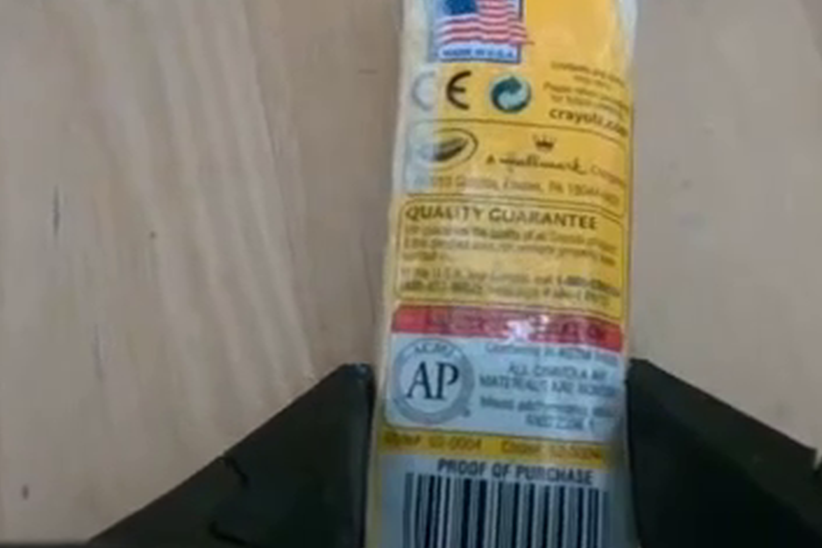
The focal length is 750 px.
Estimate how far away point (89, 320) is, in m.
0.096
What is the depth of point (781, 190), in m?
0.105
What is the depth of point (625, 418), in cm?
9.7
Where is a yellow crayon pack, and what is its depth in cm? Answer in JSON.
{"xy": [499, 502], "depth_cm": 8.8}
